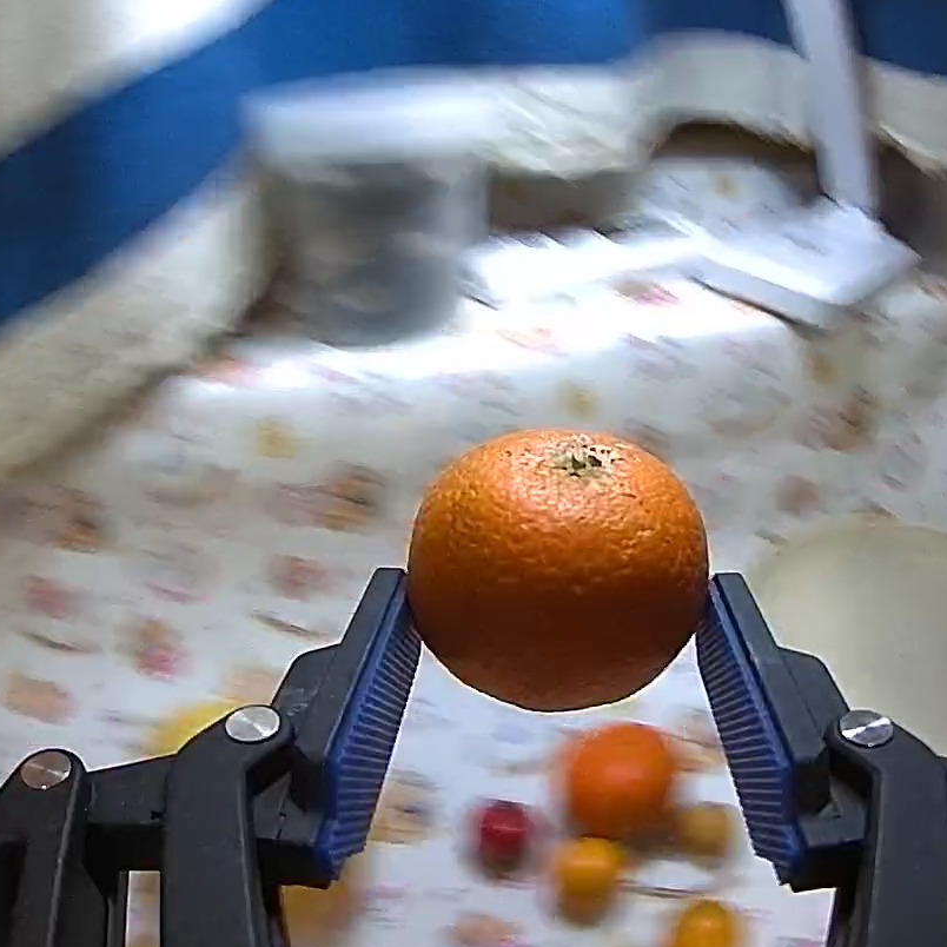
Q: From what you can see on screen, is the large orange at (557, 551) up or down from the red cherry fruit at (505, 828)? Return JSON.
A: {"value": "up"}
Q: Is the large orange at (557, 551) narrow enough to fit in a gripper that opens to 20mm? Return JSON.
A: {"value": false}
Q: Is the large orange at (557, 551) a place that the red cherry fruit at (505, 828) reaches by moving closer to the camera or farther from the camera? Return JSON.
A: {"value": "closer"}
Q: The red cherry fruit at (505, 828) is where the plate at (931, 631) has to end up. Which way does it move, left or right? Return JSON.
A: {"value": "left"}
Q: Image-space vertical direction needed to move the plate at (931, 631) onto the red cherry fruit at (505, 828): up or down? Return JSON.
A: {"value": "down"}
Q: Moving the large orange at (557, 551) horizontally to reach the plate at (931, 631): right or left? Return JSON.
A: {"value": "right"}
